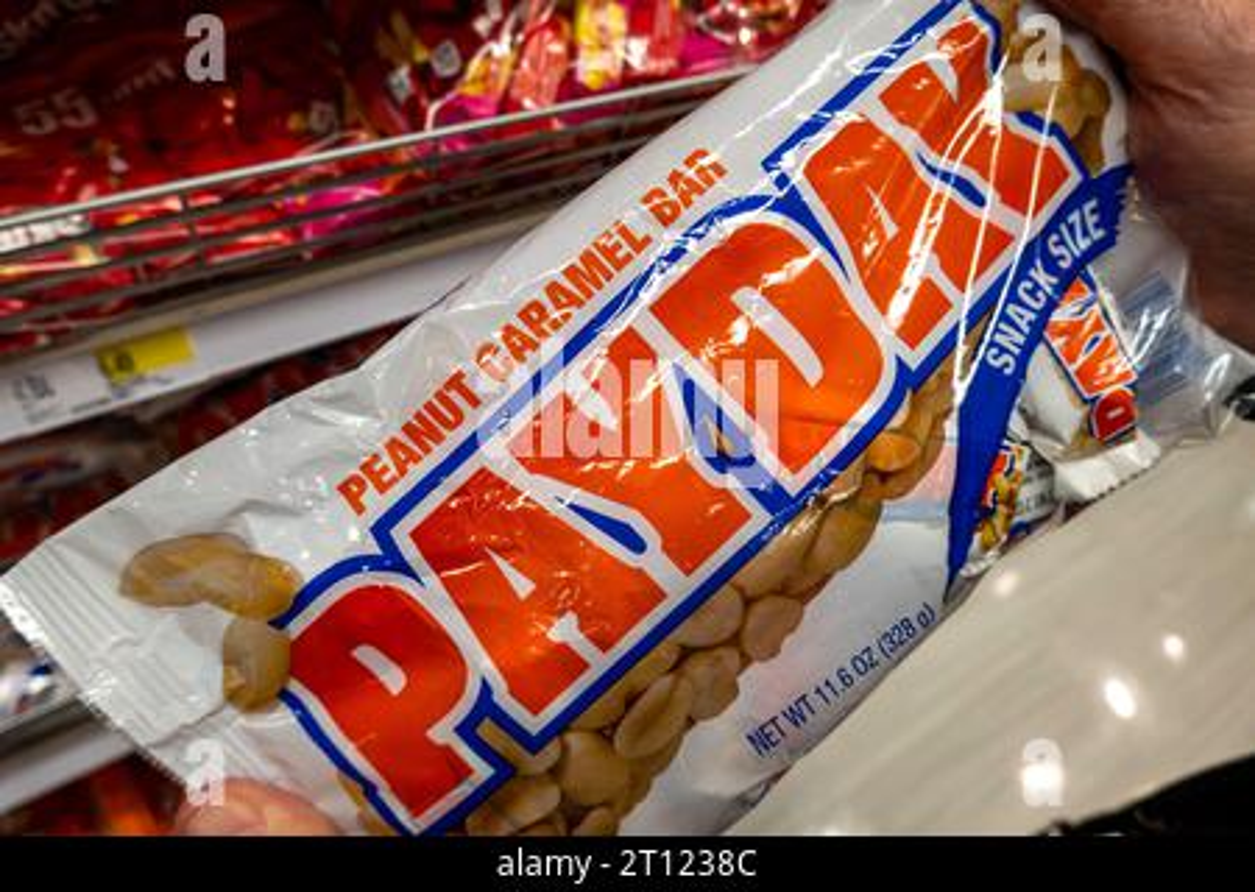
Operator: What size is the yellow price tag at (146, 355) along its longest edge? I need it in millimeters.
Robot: Approximately 32 millimeters
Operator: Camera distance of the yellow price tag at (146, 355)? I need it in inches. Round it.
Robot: Approximately 18 inches
